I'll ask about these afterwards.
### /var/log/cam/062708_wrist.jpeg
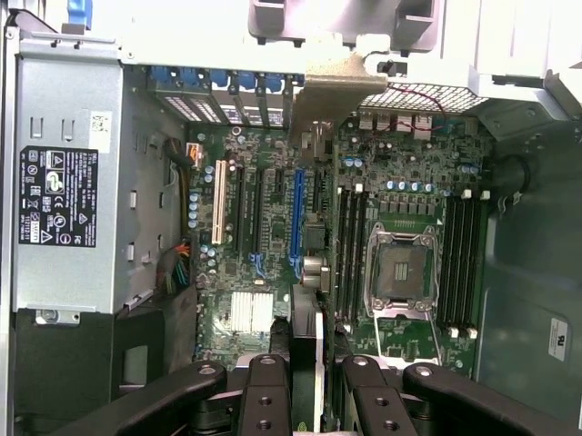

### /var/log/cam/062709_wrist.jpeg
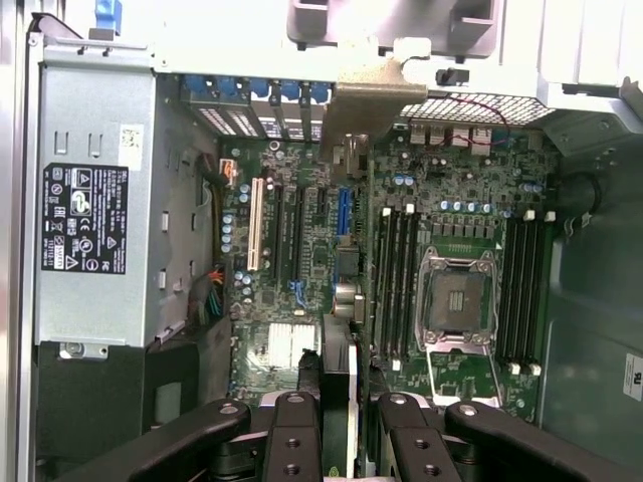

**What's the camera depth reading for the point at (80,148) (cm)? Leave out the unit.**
23.1

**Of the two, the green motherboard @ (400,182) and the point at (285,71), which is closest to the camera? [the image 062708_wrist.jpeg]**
point at (285,71)

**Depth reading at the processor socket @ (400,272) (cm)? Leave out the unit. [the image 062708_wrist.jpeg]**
38.4

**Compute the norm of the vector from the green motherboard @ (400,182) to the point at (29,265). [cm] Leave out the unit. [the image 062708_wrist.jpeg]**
33.3

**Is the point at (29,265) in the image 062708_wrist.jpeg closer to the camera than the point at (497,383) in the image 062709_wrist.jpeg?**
Yes.

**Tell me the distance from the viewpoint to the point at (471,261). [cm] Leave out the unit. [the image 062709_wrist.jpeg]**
38.2

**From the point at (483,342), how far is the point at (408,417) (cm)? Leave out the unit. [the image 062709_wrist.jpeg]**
32.0

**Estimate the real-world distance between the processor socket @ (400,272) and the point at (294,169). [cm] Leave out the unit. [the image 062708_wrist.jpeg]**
15.9

